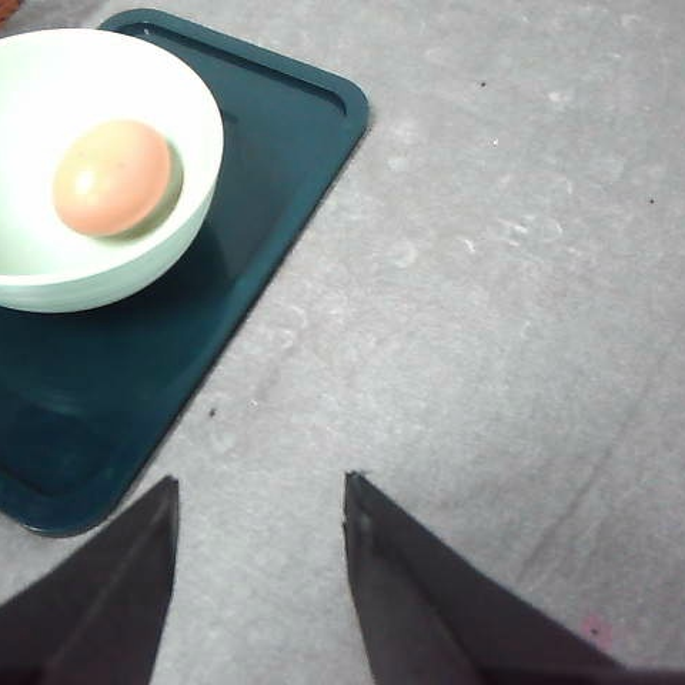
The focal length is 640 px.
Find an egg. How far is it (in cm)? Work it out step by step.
Position in the image: (112, 177)
Edge pixels: (62, 220), (162, 136)
Size in pixels = sqrt((162 - 62)**2 + (220 - 136)**2) = 131 px
True size ~ 5.6 cm
Depth = focal length * true size / size in pixels = 640 * 5.6 / 131 = 27.4 cm
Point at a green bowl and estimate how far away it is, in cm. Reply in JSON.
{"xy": [4, 214], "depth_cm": 28.5}
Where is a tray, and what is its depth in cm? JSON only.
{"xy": [219, 284], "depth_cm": 28.6}
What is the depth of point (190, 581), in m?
0.23
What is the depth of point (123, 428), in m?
0.25
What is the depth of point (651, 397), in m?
0.27
